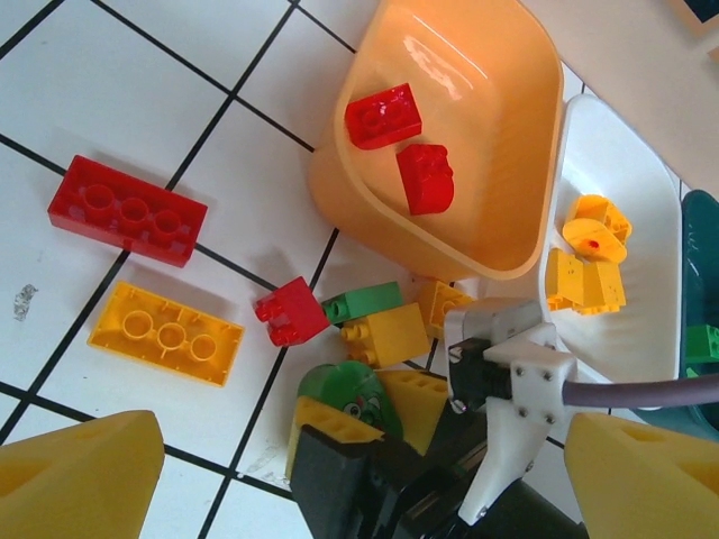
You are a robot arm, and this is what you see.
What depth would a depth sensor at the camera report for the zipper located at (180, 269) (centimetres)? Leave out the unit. not visible
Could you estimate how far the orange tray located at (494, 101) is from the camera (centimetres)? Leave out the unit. 39.8
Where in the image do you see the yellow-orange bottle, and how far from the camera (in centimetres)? no yellow-orange bottle in this image
